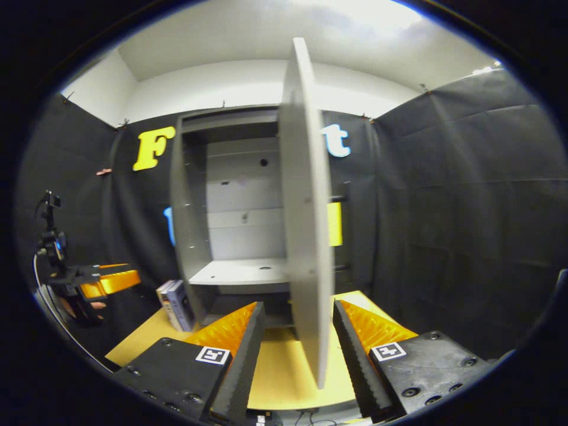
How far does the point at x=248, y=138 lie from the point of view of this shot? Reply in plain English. From the viewpoint of this photo, the point at x=248, y=138 is 0.818 m away.
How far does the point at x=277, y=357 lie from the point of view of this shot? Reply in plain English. From the viewpoint of this photo, the point at x=277, y=357 is 0.485 m away.
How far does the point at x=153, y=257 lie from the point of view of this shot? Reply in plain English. From the viewpoint of this photo, the point at x=153, y=257 is 0.889 m away.
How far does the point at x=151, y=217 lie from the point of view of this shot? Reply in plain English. From the viewpoint of this photo, the point at x=151, y=217 is 0.907 m away.
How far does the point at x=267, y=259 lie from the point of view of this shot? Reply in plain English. From the viewpoint of this photo, the point at x=267, y=259 is 0.742 m away.
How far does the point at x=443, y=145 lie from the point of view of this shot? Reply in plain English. From the viewpoint of this photo, the point at x=443, y=145 is 0.657 m away.
